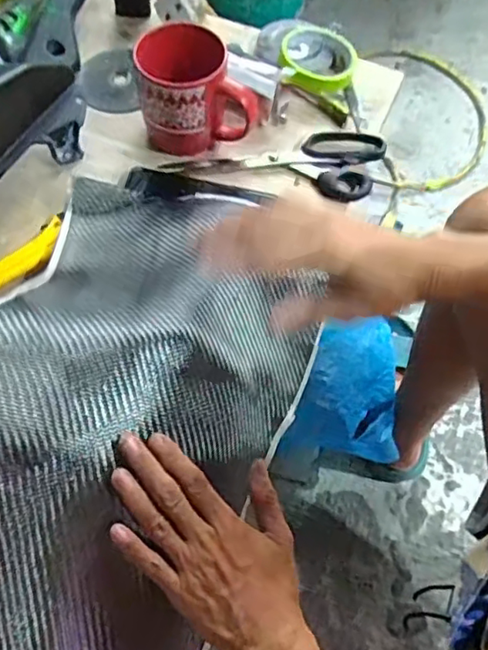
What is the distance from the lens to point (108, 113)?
2.232 feet

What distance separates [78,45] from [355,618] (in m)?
0.825

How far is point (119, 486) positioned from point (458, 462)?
0.652m

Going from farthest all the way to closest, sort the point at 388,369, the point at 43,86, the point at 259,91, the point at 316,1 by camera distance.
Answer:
the point at 316,1 → the point at 388,369 → the point at 259,91 → the point at 43,86

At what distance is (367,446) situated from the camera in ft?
2.488

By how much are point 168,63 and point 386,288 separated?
323mm

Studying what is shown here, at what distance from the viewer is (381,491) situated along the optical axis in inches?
34.41

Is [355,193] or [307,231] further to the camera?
[355,193]

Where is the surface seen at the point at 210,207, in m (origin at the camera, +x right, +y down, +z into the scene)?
(-0.034, -0.117, 0.596)

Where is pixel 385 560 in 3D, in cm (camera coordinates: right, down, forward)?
(19.7, 33.2, 83.0)

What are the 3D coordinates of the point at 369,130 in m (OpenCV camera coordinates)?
(0.140, -0.217, 0.686)

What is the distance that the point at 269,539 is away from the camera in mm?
420

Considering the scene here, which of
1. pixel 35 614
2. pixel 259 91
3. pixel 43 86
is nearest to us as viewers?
pixel 35 614

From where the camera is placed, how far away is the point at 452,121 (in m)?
1.187

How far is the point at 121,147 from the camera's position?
2.162 feet

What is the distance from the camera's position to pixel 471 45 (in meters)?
1.233

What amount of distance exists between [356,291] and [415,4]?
1.175 meters

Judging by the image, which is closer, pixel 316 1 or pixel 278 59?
pixel 278 59

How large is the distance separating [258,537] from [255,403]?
130 millimetres

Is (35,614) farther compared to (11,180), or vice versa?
(11,180)

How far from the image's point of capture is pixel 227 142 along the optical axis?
648 millimetres

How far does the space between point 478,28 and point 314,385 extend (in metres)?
0.921

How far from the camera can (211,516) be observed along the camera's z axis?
407 millimetres
